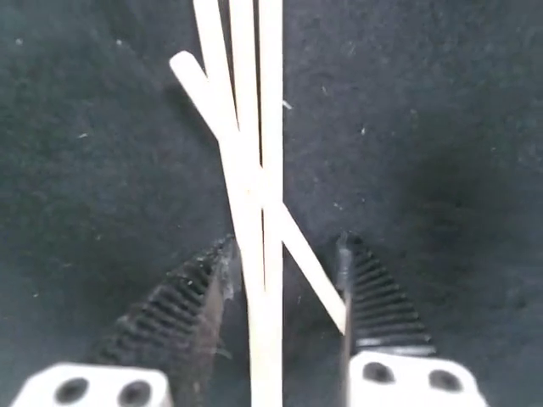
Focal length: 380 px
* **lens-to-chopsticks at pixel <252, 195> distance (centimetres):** 11.4
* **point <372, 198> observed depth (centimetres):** 12.1
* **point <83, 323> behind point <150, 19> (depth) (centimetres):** 3.2
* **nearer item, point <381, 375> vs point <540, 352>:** point <381, 375>
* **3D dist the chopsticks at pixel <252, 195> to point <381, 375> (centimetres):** 5.8
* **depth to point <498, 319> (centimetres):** 13.8
